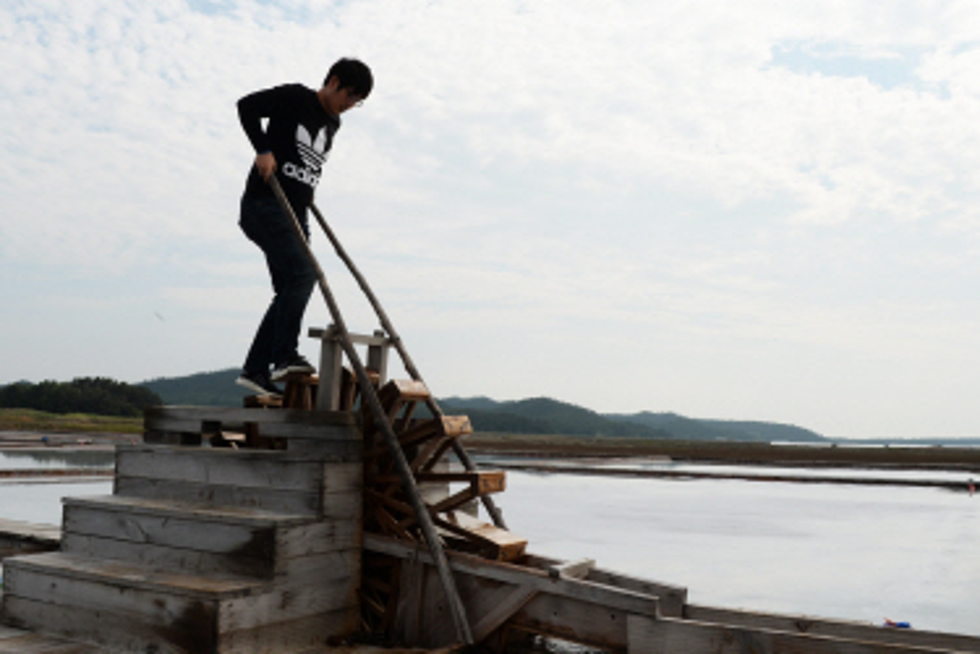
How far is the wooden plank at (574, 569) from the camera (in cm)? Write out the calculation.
Endpoints: (549, 573), (595, 566)
Physical size ≈ 22.6 cm
Size in the image = √((595 − 549)² + (573 − 566)²) = 47 px
Focal length ≈ 930 px
Depth = focal length × physical size ÷ size in the image = 930 × 22.6 ÷ 47 = 447.2 cm
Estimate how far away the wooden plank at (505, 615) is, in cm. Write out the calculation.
Endpoints: (475, 644), (535, 589)
Physical size ≈ 38.5 cm
Size in the image = √((535 − 475)² + (644 − 589)²) = 81 px
Depth = focal length × physical size ÷ size in the image = 930 × 38.5 ÷ 81 = 442.0 cm
